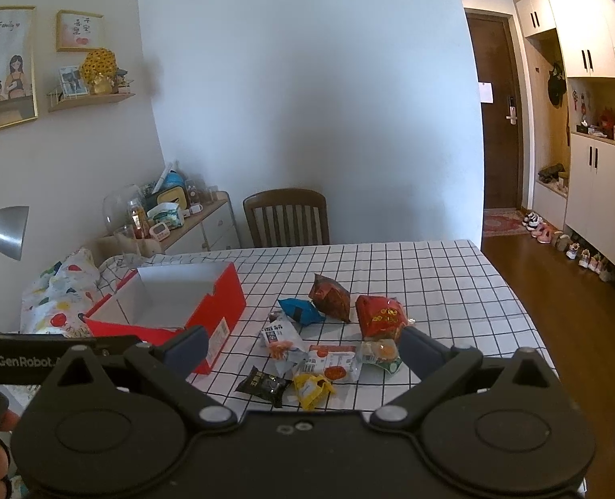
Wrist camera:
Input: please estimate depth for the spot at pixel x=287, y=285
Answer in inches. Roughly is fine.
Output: 26 in or so.
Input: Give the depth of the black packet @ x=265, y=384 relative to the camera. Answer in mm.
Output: 373 mm or so.
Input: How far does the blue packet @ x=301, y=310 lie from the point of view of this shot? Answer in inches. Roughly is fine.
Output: 19 in.
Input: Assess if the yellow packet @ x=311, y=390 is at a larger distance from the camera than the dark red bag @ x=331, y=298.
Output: no
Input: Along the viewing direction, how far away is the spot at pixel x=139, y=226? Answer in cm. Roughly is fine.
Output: It's 97 cm away.
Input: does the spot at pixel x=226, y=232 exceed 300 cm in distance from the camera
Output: no
